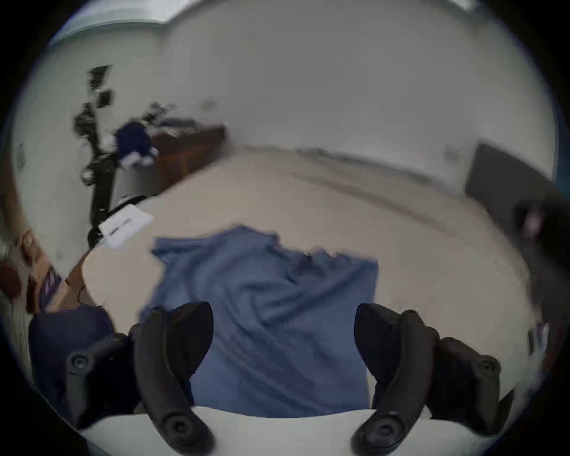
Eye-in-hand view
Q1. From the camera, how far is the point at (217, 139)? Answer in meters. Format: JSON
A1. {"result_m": 1.343}

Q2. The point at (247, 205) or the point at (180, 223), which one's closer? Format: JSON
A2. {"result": "point at (180, 223)"}

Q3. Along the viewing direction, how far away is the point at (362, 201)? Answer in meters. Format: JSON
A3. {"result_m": 0.593}

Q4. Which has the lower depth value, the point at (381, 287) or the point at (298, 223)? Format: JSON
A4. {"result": "point at (381, 287)"}

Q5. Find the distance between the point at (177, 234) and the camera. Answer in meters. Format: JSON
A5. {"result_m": 0.418}

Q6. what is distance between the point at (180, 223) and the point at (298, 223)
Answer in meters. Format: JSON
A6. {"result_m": 0.362}

